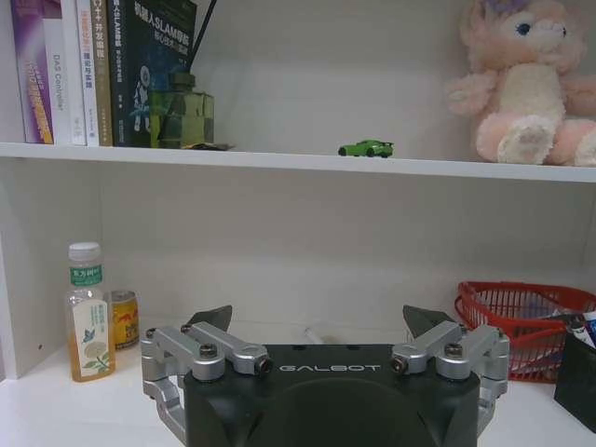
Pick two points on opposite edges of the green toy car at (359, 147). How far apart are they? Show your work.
Real size ≈ 7.7 cm
Edges: (340, 147), (393, 149)
Apparent size = sqrt((393 - 340)^2 + (149 - 147)^2) = 53 px
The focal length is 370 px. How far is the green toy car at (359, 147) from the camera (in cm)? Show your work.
Distance from the camera = focal length * real size / apparent size = 370 * 7.7 / 53 = 53.8 cm
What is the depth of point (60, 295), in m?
0.63
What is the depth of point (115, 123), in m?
0.52
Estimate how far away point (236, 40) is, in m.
0.66
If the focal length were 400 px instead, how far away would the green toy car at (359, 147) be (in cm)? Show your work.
Distance from the camera = focal length * real size / apparent size = 400 * 7.7 / 53 = 58.1 cm
